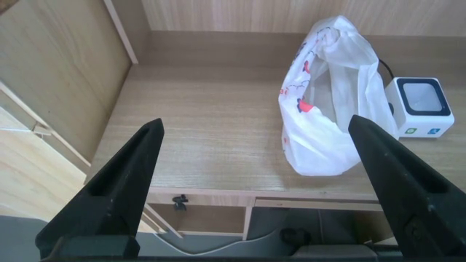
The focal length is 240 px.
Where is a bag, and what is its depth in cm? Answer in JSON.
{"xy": [332, 86], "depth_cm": 56.3}
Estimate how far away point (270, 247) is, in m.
1.04
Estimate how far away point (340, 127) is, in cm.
50.6
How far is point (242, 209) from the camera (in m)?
1.01
